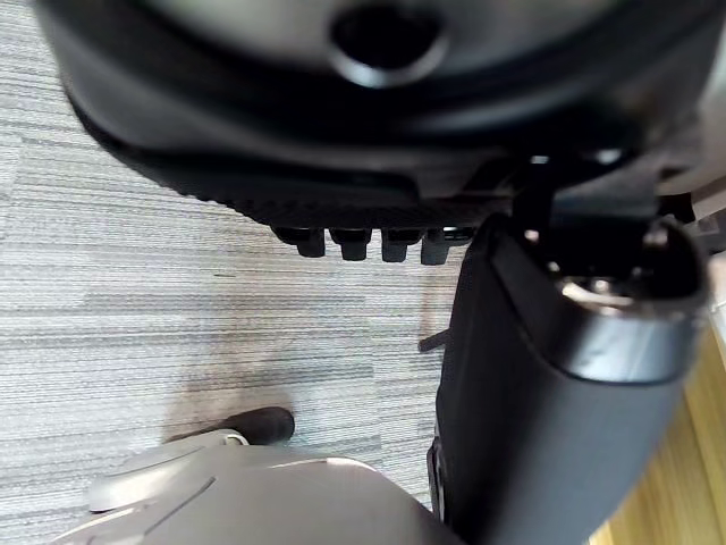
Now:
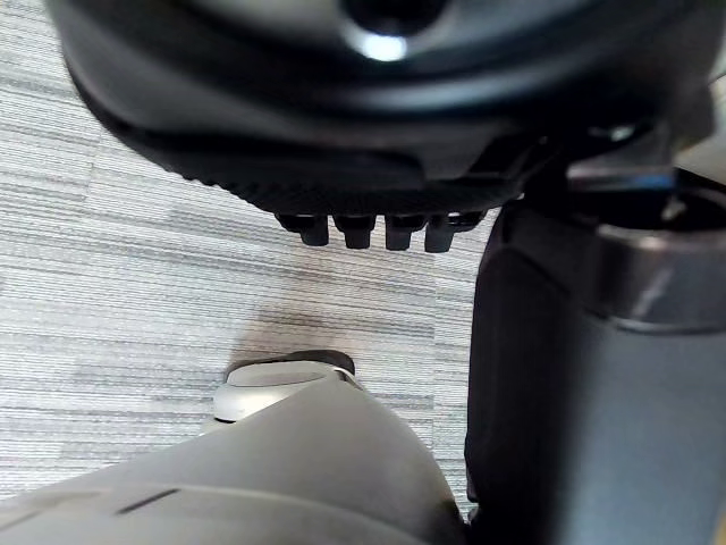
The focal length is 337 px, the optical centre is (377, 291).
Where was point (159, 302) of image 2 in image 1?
[81, 390]
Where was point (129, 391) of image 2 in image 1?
[59, 487]
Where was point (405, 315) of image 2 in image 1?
[342, 358]
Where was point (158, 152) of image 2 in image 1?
on the gripper
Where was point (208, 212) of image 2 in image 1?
[124, 291]
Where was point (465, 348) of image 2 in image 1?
[406, 380]
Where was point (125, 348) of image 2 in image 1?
[49, 443]
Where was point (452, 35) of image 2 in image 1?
moved
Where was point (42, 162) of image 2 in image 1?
out of view
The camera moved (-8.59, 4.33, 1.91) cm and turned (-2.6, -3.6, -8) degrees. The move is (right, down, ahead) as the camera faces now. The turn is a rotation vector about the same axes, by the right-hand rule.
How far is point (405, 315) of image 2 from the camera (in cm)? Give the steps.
Match in image 1: (342, 358)
Lens distortion: small
Corrected for the turn = (342, 358) rotated by (2.6, 3.6, 8) degrees = (356, 338)
Parallax in x = 356 - 405 = -49 px
Pixels from centre = 356 - 377 = -21 px
Depth = (focal length * move right - pixels from centre * move ahead) / parallax = (337 * (-8.59) - (-21) * 1.91) / (-49) = (-2894.83 - (-40.11)) / (-49) = -2854.72 / (-49) = 58.3 cm
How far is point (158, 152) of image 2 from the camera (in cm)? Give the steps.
Match in image 1: it moves with the camera, so can't triangulate
Estimated depth ≈ 5.8 cm
